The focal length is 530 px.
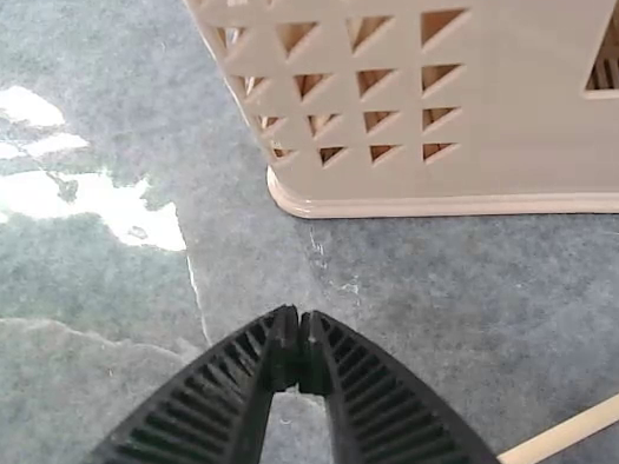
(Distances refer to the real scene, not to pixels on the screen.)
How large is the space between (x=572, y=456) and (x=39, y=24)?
299 millimetres

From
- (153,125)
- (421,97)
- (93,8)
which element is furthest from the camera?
(93,8)

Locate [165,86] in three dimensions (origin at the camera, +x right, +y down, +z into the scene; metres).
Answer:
(-0.063, -0.064, 0.240)

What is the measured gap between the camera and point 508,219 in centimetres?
17.8

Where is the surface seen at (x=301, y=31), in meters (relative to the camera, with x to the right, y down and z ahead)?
(-0.002, -0.045, 0.120)

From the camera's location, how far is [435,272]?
17.4 cm

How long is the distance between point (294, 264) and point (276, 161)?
0.125 ft

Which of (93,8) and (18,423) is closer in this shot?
(18,423)

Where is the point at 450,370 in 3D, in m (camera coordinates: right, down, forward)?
(0.043, 0.042, 0.159)

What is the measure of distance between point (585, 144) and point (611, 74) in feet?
0.083

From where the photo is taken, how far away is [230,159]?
0.700ft

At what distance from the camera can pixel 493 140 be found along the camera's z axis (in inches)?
5.74

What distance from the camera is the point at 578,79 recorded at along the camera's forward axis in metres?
0.122

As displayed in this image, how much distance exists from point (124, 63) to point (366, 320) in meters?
0.169

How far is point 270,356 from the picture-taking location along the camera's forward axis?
11.4 cm

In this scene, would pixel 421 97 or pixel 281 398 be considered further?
pixel 281 398

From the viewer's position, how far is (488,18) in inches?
4.28

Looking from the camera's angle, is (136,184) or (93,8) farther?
(93,8)

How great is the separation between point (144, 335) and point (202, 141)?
81 mm

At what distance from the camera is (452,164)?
0.158m

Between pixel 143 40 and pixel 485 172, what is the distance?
178 millimetres

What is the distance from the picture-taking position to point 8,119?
0.815ft

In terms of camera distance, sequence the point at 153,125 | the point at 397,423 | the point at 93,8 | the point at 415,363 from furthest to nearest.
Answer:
the point at 93,8 > the point at 153,125 > the point at 415,363 > the point at 397,423
